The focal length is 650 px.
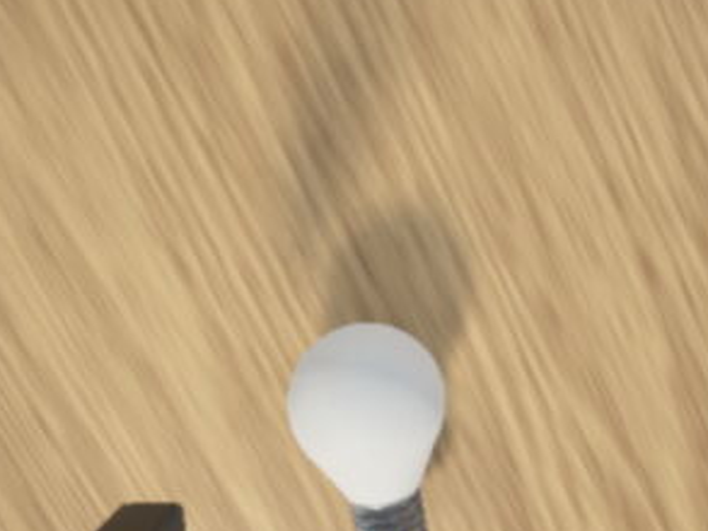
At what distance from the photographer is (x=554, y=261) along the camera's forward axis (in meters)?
0.124

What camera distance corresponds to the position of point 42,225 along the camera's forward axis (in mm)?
137

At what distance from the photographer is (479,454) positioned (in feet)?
0.427

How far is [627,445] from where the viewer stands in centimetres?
12.6

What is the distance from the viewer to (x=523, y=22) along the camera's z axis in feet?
0.395

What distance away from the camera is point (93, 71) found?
132 mm

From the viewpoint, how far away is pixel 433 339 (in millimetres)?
129

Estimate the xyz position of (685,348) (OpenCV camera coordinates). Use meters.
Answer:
(0.067, 0.017, 0.122)

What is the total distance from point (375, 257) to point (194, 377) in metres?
0.045

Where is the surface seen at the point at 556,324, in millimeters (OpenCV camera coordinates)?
(41, 12, 125)

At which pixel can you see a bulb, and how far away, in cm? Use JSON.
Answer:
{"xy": [373, 433], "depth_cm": 10.3}

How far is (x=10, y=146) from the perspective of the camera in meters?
0.136
